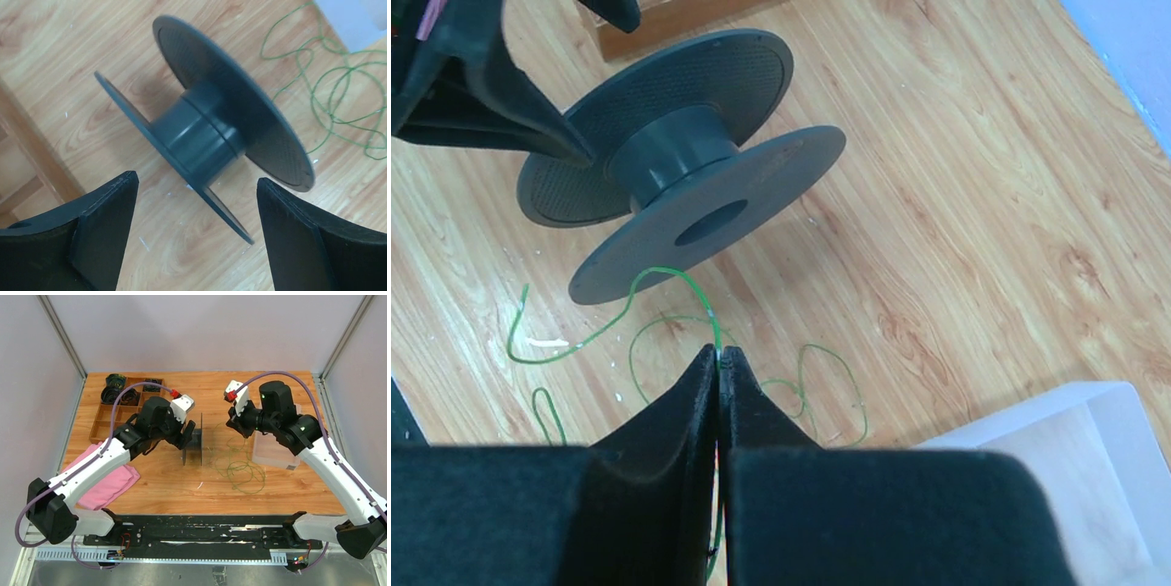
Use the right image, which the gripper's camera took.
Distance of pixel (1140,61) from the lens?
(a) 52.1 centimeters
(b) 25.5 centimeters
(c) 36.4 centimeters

(a) 52.1 centimeters

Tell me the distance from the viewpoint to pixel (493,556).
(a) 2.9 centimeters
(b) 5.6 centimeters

(a) 2.9 centimeters

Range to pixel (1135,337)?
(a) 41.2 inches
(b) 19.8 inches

(b) 19.8 inches

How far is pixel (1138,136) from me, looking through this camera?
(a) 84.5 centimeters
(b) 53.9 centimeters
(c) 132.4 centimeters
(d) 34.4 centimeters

(b) 53.9 centimeters

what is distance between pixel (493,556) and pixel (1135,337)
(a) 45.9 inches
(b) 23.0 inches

(b) 23.0 inches

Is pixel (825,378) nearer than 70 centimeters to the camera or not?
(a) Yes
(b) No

(a) Yes

